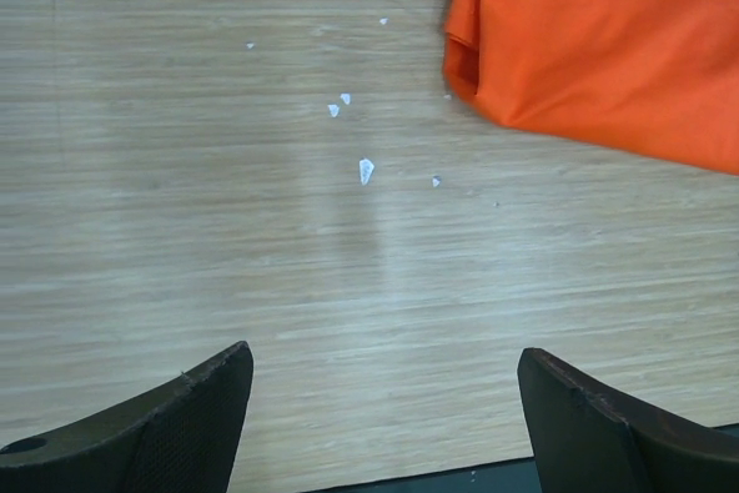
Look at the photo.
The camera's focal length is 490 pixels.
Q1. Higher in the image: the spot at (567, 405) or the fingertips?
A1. The fingertips are higher in the image.

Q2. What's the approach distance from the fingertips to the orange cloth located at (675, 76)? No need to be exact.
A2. That'd be 235 millimeters.

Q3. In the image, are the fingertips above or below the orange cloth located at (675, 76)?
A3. In the image, the fingertips are below the orange cloth located at (675, 76).

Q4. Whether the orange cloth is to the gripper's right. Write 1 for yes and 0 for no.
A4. 1

